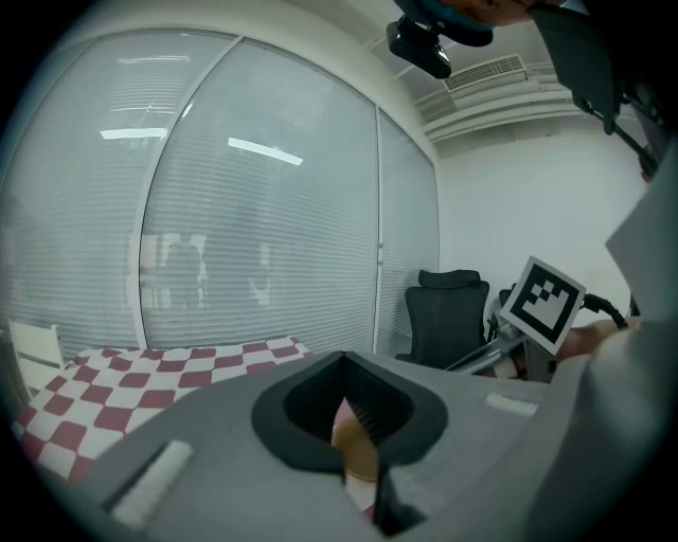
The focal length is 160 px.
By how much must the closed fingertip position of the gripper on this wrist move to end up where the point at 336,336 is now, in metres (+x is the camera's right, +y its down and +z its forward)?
(-0.029, 0.263, 0.632)

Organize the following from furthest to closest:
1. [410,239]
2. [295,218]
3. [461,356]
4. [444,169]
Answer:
1. [444,169]
2. [410,239]
3. [461,356]
4. [295,218]

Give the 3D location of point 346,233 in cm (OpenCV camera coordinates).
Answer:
(3.0, -18.3, 75.7)

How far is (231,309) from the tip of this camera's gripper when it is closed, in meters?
0.518

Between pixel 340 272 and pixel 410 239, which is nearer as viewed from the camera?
pixel 340 272

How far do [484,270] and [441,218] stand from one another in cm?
72.7

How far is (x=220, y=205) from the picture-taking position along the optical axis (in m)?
0.429

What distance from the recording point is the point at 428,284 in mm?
984

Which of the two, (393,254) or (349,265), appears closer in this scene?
(349,265)

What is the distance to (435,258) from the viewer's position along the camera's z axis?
1501 mm

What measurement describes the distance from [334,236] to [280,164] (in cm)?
37.9

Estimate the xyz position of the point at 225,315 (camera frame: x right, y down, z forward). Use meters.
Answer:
(-0.382, 0.148, 0.450)

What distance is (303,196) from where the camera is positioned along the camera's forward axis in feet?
2.001

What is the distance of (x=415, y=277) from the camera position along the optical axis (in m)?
1.214

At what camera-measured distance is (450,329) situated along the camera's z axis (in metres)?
0.825

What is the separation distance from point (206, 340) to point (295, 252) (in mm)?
443

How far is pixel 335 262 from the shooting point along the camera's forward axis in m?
0.721

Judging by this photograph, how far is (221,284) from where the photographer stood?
1.462 ft

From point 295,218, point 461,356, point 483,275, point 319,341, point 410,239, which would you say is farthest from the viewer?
point 483,275

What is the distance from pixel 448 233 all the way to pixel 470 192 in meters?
0.551

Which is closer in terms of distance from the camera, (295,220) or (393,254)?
(295,220)

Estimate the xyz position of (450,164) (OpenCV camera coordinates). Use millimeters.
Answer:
(1348, -1311, 1509)

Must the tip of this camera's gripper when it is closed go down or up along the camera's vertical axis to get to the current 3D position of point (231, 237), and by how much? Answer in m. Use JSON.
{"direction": "up", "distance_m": 0.164}

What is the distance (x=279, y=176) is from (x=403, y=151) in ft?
3.685

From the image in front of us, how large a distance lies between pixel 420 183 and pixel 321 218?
1154mm

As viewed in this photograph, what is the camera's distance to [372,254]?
0.876 m

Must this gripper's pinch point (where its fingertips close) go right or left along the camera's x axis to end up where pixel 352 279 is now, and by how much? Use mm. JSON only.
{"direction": "right", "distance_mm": 49}
